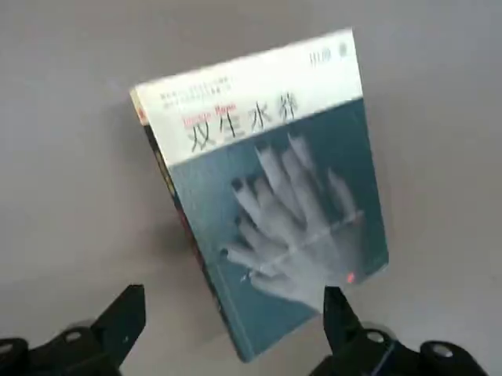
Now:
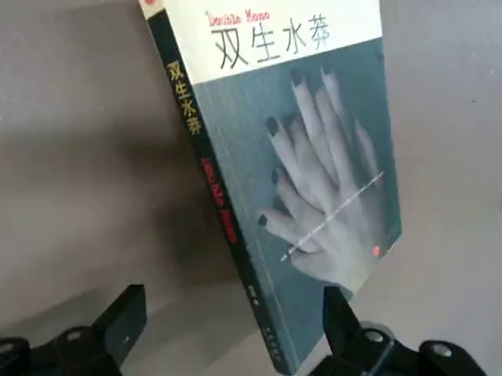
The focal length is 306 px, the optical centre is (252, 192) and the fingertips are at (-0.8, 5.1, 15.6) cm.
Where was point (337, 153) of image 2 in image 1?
[304, 200]
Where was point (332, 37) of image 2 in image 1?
[301, 109]
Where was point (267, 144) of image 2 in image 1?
[231, 197]
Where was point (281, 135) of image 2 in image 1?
[244, 190]
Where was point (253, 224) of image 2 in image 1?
[215, 255]
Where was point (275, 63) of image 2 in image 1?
[240, 139]
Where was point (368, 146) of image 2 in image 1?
[342, 190]
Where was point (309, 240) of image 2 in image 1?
[270, 266]
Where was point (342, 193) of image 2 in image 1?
[309, 230]
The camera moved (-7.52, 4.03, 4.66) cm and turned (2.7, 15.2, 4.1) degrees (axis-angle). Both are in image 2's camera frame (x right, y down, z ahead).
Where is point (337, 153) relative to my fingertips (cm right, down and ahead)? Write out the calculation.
In image 1: (304, 200)
Lens distortion: small
Corrected for the turn = (304, 200) rotated by (-2.7, -15.2, -4.1) degrees = (223, 214)
Disparity in x = 223 - 337 = -114 px
Pixels from centre = 223 - 252 = -29 px
Depth = (focal length * move right - pixels from centre * move ahead) / disparity = (306 * (-7.52) - (-29) * 4.66) / (-114) = (-2301.12 - (-135.14)) / (-114) = -2165.98 / (-114) = 19.0 cm
Right of the camera = (x - centre x) * depth / focal length = (337 - 252) * 19.0 / 306 = 5.3 cm
Down from the camera = (y - centre y) * depth / focal length = (153 - 192) * 19.0 / 306 = -2.4 cm
Offset = (right, down, depth) - fingertips = (5.3, -2.4, 19.0) - (-0.8, 5.1, 15.6) = (6.1, -7.5, 3.4) cm
Is that point where the fingertips would close? no
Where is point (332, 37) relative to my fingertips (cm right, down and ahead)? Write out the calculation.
In image 1: (301, 109)
Lens distortion: small
Corrected for the turn = (301, 109) rotated by (-2.7, -15.2, -4.1) degrees = (214, 124)
Disparity in x = 214 - 332 = -118 px
Pixels from centre = 214 - 252 = -38 px
Depth = (focal length * move right - pixels from centre * move ahead) / disparity = (306 * (-7.52) - (-38) * 4.66) / (-118) = (-2301.12 - (-177.08)) / (-118) = -2124.04 / (-118) = 18.0 cm
Right of the camera = (x - centre x) * depth / focal length = (332 - 252) * 18.0 / 306 = 4.7 cm
Down from the camera = (y - centre y) * depth / focal length = (37 - 192) * 18.0 / 306 = -9.1 cm
Offset = (right, down, depth) - fingertips = (4.7, -9.1, 18.0) - (-0.8, 5.1, 15.6) = (5.5, -14.2, 2.4) cm
Is that point where the fingertips would close? no
